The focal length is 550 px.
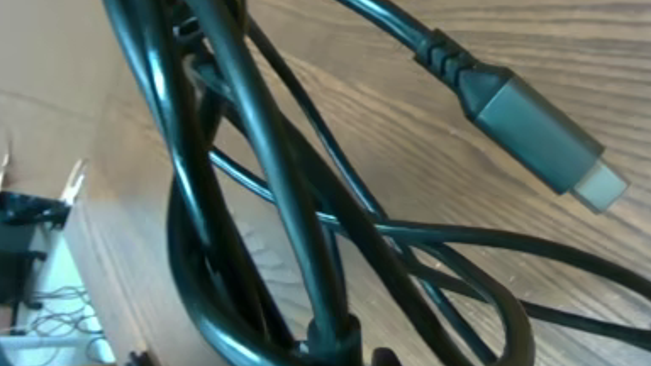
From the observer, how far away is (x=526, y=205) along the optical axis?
313 mm

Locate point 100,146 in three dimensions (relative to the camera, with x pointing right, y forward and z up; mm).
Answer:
(-352, 886, 58)

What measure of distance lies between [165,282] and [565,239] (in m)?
0.465

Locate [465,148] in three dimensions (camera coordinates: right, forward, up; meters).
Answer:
(0.091, 0.353, 0.023)

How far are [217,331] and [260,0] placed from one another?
1.845 feet

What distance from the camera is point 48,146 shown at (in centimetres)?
88.4

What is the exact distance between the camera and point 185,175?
3.25 inches

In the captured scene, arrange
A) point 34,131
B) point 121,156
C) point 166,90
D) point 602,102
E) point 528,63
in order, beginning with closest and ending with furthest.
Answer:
point 166,90, point 602,102, point 528,63, point 121,156, point 34,131

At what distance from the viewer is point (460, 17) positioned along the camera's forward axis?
0.379 meters

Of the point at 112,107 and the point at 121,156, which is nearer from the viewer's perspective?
the point at 121,156

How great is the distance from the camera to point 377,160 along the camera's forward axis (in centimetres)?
41.3

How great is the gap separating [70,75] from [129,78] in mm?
96

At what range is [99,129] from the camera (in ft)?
2.988

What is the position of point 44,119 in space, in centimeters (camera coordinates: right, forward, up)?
(-42.9, 86.6, 9.8)

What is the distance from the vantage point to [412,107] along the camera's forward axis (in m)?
0.396

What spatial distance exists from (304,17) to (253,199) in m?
0.180

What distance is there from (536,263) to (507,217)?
3.3cm

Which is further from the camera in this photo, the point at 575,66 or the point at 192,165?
the point at 575,66

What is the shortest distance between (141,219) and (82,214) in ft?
0.743

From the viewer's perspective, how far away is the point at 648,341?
0.817 ft

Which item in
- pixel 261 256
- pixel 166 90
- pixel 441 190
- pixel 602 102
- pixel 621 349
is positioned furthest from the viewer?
pixel 261 256

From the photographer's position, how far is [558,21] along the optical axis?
0.319 metres

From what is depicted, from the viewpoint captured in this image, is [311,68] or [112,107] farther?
[112,107]
